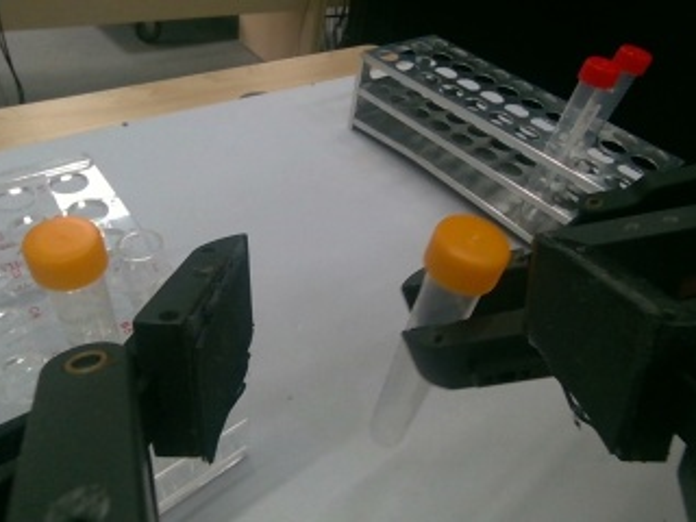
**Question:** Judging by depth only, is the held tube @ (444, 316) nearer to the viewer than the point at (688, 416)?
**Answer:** No.

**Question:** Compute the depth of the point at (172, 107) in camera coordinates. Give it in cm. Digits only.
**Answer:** 46.1

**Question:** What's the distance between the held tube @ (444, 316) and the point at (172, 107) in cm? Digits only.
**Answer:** 41.7

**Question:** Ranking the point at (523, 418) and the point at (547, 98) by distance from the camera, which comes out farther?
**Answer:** point at (547, 98)

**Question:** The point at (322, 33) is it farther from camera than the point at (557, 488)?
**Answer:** Yes.

